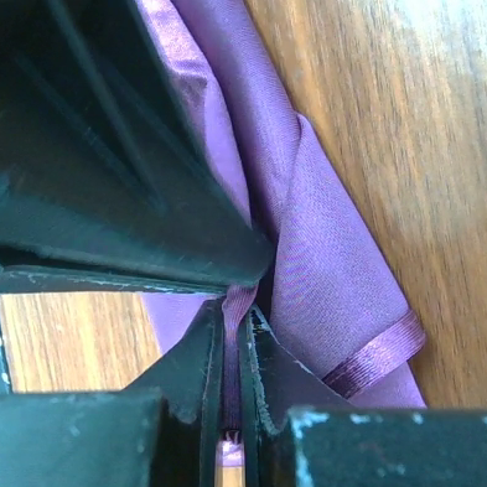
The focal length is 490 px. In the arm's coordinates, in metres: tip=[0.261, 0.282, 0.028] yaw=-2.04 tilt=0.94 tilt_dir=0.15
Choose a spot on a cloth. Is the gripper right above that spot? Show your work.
Cloth: at (341, 314)
Going straight down, the gripper lands at: (266, 300)
Error right in the image: about 0.036 m
Error up in the image: about 0.006 m, after correcting for the viewing angle (in raw pixels, the point is below the landing spot)
Image right, in the arm's axes = (cos(yaw), sin(yaw)) = (cos(-2.04), sin(-2.04)) = (-0.452, -0.892)
Image up, in the arm's axes = (-sin(yaw), cos(yaw)) = (0.892, -0.452)
Move = error right * image right + error up * image up = 0.036 * (-0.452, -0.892) + 0.006 * (0.892, -0.452) = (-0.011, -0.035) m
Target = tip + move = (0.261, 0.282) + (-0.011, -0.035) = (0.250, 0.247) m
Length of the move = sqrt((-0.011)^2 + (-0.035)^2) = 0.037 m
Lined up (within 0.02 m)? 0.037 >= 0.02, so no
